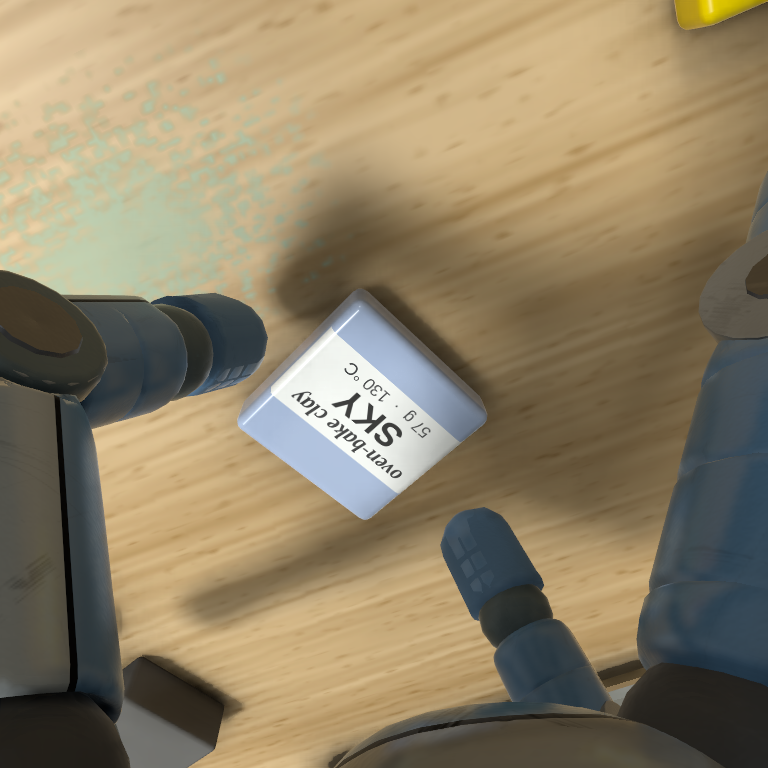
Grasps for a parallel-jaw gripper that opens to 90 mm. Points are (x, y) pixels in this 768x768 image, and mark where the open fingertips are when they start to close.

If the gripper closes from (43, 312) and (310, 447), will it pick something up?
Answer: No

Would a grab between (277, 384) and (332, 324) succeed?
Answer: No

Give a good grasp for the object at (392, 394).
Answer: [[266, 321], [446, 473]]

